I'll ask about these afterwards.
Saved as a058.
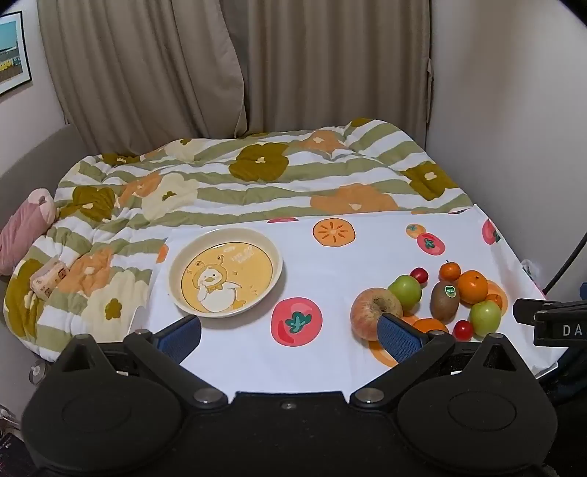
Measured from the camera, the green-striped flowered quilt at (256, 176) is 104.3cm away.
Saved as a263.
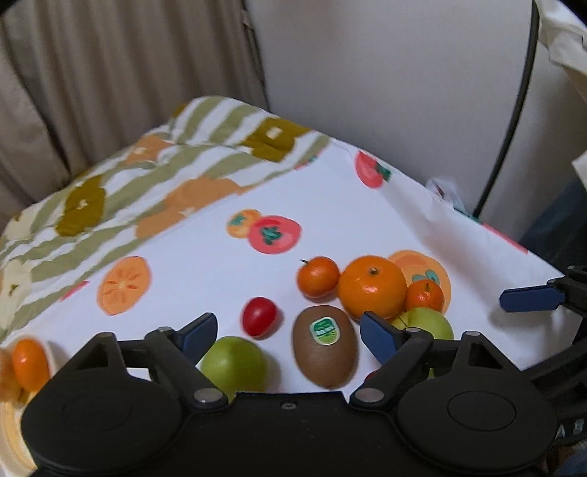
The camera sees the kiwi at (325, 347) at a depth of 18.3cm.
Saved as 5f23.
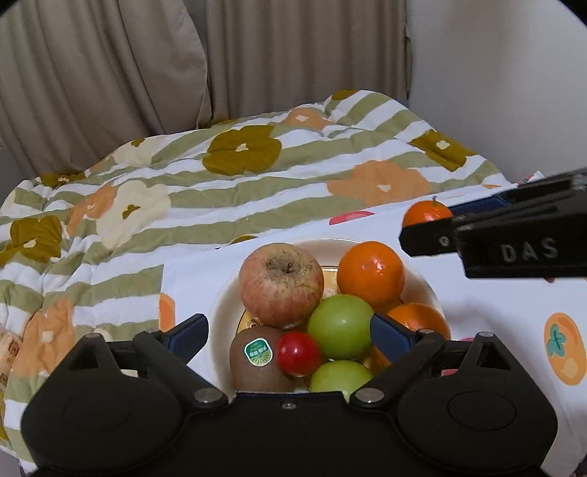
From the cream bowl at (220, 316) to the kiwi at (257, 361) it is 6.1cm.
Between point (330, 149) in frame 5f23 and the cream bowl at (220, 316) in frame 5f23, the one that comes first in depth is the cream bowl at (220, 316) in frame 5f23.
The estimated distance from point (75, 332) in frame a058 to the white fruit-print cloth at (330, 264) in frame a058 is 75.1cm.
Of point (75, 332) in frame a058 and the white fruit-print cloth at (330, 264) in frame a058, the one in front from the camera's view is the white fruit-print cloth at (330, 264) in frame a058.
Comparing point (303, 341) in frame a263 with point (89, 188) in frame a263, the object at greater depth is point (89, 188) in frame a263.
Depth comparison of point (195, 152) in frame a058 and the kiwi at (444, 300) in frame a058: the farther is point (195, 152) in frame a058.
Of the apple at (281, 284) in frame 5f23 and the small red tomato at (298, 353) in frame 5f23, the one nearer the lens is the small red tomato.
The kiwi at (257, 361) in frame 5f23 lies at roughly 18.1cm from the camera.
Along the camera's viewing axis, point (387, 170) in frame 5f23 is 71.1cm out.
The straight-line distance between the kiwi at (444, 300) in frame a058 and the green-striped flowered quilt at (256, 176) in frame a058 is 86.1cm.
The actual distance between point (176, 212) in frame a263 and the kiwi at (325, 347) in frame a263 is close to 57.1cm.
